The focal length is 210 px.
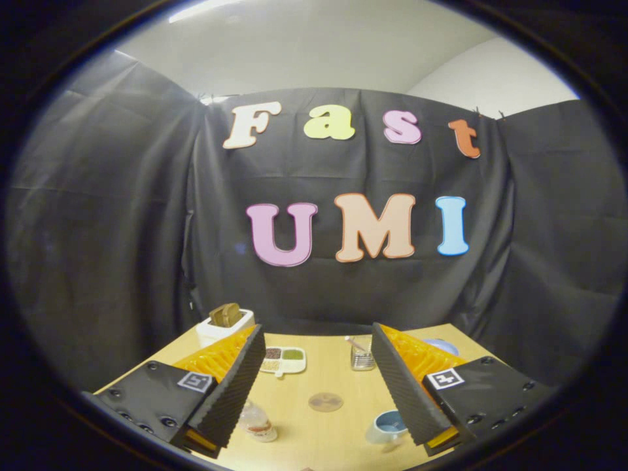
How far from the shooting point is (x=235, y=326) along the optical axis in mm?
513

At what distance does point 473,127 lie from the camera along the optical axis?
825 millimetres

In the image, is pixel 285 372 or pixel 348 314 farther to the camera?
pixel 348 314

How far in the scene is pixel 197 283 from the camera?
0.860m

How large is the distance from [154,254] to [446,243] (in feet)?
4.129

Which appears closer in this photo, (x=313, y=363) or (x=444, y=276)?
(x=313, y=363)

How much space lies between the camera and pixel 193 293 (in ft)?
2.818

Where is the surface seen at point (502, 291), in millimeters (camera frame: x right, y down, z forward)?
(988, 327, 760)

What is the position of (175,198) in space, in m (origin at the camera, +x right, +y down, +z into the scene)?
(-0.621, -0.195, 0.805)

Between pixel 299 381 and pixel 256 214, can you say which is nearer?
pixel 299 381

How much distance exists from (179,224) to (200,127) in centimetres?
58.6

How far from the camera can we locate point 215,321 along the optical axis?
0.518 m

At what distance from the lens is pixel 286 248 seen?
85.8cm

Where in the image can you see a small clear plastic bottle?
[258,422]

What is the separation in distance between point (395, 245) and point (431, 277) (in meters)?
0.248

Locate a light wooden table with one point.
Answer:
(318, 435)

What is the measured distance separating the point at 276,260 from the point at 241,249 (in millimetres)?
160

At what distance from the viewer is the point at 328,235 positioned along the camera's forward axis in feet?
2.768

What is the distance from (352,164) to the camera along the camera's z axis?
2.747 feet
